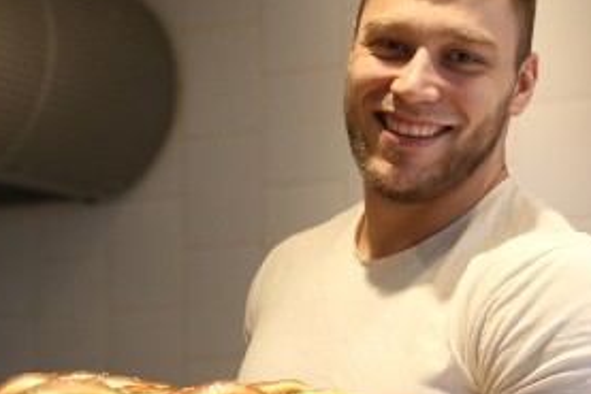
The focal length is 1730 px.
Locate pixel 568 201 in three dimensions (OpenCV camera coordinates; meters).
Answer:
(0.52, 0.01, 3.30)

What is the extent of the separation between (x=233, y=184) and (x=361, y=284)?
6.16ft

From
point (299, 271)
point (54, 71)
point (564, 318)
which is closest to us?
point (564, 318)

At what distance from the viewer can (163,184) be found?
3.76 meters

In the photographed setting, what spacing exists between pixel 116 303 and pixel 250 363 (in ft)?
6.28

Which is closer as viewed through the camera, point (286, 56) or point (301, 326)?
point (301, 326)

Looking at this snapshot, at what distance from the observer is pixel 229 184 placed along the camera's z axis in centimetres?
368

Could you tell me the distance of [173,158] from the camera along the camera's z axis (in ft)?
12.3

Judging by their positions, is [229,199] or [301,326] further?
[229,199]

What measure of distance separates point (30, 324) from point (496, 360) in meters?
2.40

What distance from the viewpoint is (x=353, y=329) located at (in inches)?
69.5

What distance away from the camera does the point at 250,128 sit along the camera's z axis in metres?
3.67

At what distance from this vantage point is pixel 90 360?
379cm

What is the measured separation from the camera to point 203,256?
368 centimetres

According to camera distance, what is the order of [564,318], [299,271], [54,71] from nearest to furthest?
1. [564,318]
2. [299,271]
3. [54,71]

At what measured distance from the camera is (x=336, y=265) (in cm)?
187

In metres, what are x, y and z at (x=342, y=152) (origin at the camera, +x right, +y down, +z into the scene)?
(0.10, -0.09, 3.56)

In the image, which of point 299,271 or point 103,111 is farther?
point 103,111

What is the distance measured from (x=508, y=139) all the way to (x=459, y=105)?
1649 mm

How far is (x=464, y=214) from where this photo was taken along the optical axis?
179 centimetres

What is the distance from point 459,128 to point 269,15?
1977 mm

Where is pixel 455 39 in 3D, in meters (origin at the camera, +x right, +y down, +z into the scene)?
(0.16, -0.16, 1.73)

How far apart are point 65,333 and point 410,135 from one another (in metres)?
2.20
